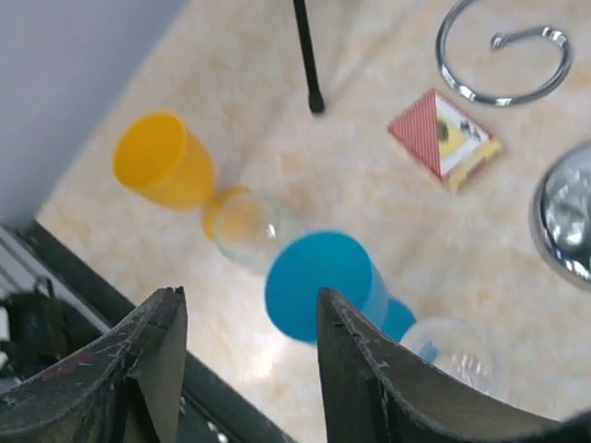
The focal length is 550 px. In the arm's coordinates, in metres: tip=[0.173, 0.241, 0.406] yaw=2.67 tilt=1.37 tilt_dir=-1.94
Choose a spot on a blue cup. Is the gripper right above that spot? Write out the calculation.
Blue cup: pixel (323, 261)
Where the gripper would land: (447, 441)
Error right in the picture ≈ -0.050 m
Error up in the picture ≈ 0.111 m
Picture right, in the arm's axes = (cos(yaw), sin(yaw)) = (cos(2.67), sin(2.67)) = (-0.891, 0.454)
Picture up, in the arm's axes = (-sin(yaw), cos(yaw)) = (-0.454, -0.891)
Move = error right × picture right + error up × picture up = -0.050 × (-0.891, 0.454) + 0.111 × (-0.454, -0.891) = (-0.006, -0.122) m
New position = tip + move = (0.173, 0.241) + (-0.006, -0.122) = (0.167, 0.119) m
Distance to move = √((-0.006)² + (-0.122)²) = 0.122 m
Lined up (within 0.02 m)? 0.122 ≥ 0.02, so no
